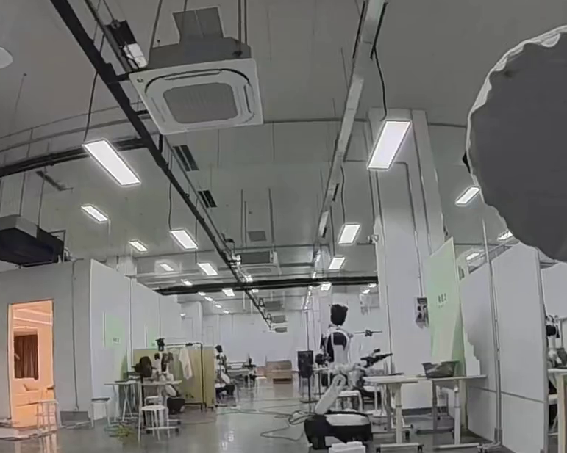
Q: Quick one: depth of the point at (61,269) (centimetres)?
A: It's roughly 701.1 centimetres from the lens.
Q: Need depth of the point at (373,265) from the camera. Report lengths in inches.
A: 315.0 inches from the camera.
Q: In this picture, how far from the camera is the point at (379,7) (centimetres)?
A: The point at (379,7) sits about 376.9 centimetres away.
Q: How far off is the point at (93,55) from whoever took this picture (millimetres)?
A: 3379 millimetres from the camera.
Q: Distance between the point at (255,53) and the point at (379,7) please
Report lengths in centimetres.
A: About 249.7 centimetres apart.
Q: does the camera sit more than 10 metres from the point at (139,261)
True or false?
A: False
